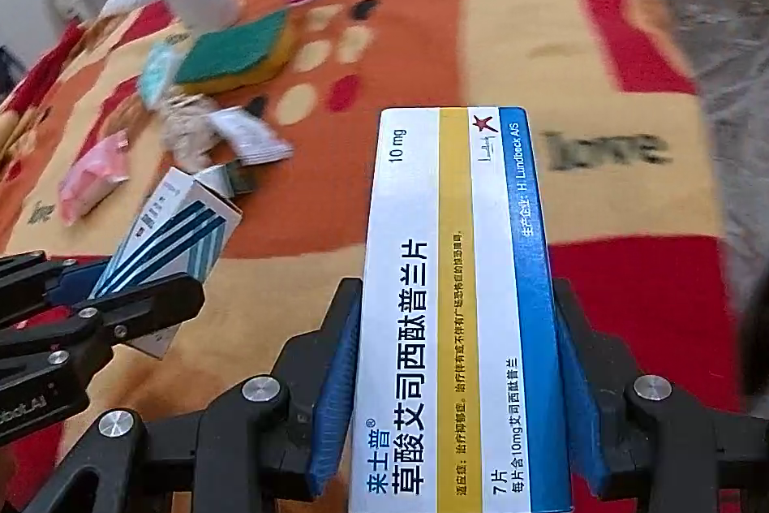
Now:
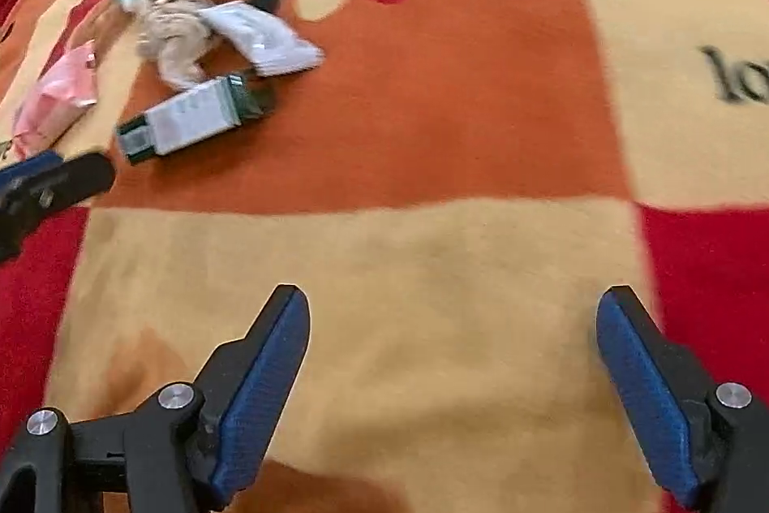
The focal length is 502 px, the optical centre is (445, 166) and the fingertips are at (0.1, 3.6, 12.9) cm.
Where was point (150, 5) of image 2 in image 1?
[169, 108]
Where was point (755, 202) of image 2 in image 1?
[572, 241]
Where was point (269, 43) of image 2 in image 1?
[254, 142]
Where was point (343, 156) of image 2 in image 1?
[300, 224]
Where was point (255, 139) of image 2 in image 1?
[243, 210]
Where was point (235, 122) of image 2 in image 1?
[231, 195]
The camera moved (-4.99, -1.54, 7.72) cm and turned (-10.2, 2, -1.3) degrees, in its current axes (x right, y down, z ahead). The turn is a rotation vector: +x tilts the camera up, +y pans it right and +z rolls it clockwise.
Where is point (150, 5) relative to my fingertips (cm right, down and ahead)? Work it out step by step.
In image 1: (169, 108)
Lens distortion: too large to triangulate
Depth by eye: about 23.4 cm
Right of the camera: about -16.4 cm
Down from the camera: about -9.0 cm
From the fingertips = (right, down, depth) - fingertips = (-16.4, -9.0, 23.4) - (0.1, 3.6, 12.9) = (-16.5, -12.6, 10.5) cm
Between the fingers? no
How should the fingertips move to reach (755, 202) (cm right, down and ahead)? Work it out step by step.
In image 1: (572, 241)
Lens distortion: too large to triangulate
Depth by eye: about 12.9 cm
Right of the camera: about 9.3 cm
Down from the camera: about 1.1 cm
From the fingertips = (right, down, depth) - fingertips = (9.3, 1.1, 12.9) - (0.1, 3.6, 12.9) = (9.2, -2.5, 0.0) cm
Between the fingers? no
